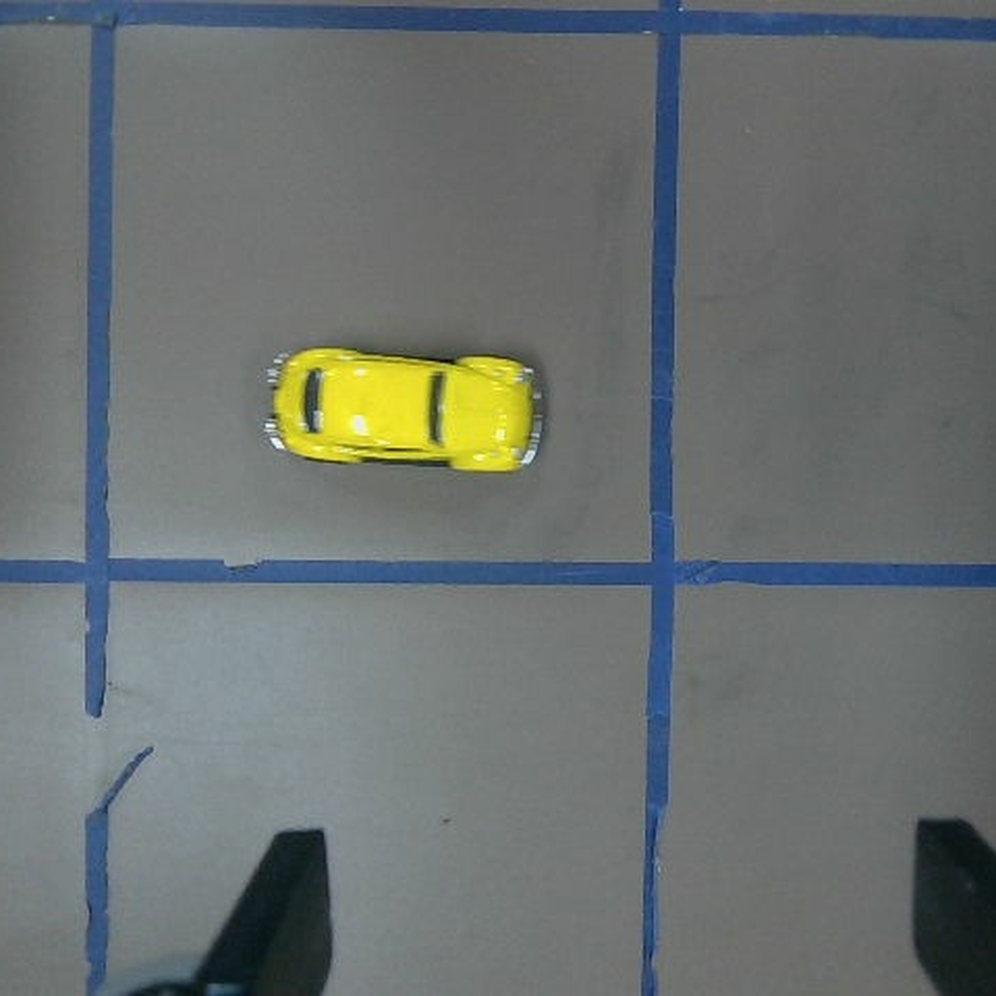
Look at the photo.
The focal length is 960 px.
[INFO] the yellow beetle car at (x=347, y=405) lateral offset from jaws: 3.7 inches left
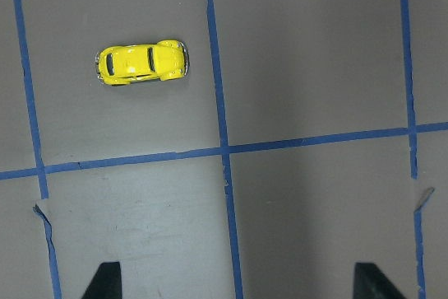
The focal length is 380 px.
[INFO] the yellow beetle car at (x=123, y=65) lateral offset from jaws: 4.4 inches left
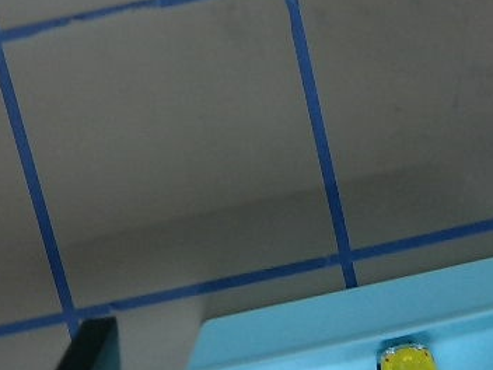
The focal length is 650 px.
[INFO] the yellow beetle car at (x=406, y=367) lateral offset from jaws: 3.8 inches right
